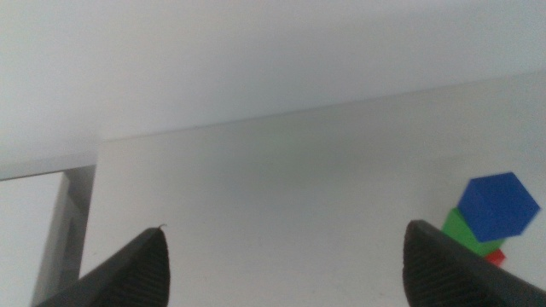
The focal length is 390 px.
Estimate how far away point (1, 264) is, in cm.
53.9
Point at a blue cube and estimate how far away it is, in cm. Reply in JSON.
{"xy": [500, 205], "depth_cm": 39.4}
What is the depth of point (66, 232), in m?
0.608
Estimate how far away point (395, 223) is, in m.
0.557
